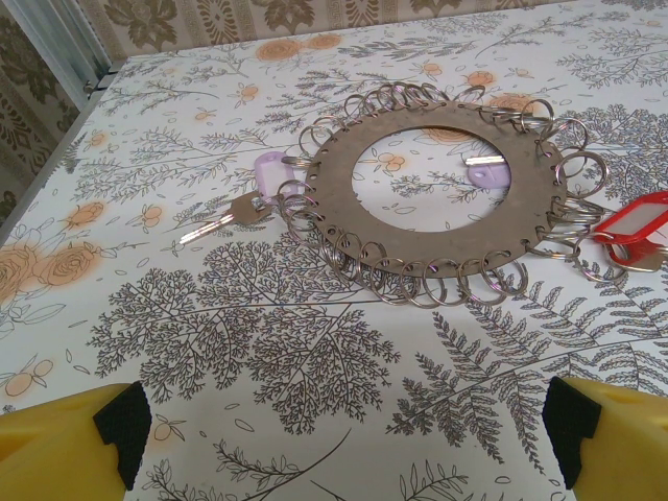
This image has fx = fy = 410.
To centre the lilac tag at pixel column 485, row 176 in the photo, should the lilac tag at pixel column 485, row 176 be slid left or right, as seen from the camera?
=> left
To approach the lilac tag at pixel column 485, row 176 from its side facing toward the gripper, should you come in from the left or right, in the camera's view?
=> left
